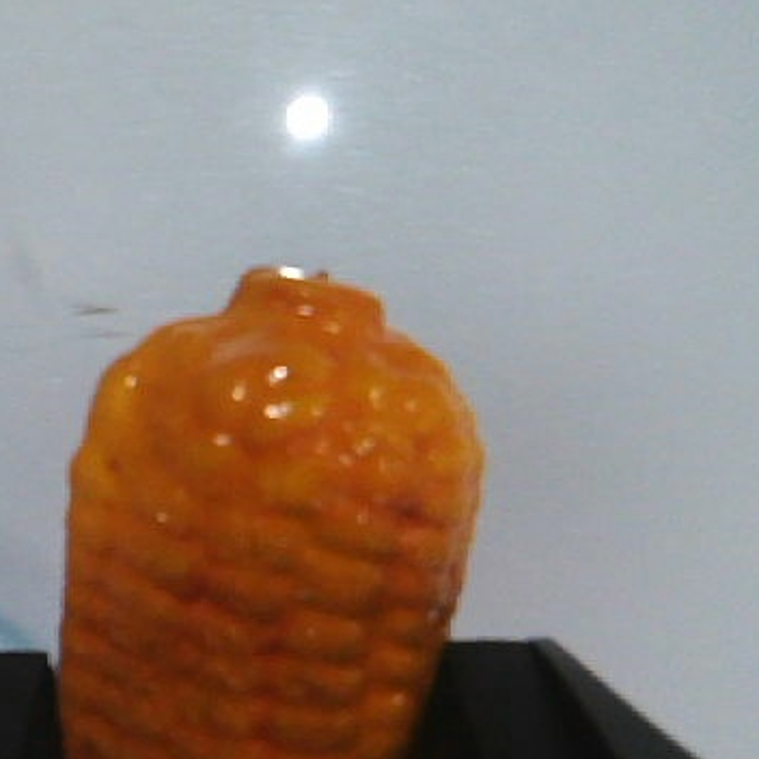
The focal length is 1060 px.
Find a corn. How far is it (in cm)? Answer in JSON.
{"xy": [281, 458], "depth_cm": 9.1}
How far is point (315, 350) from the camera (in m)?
0.095
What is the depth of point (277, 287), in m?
0.102
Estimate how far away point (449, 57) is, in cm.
26.4
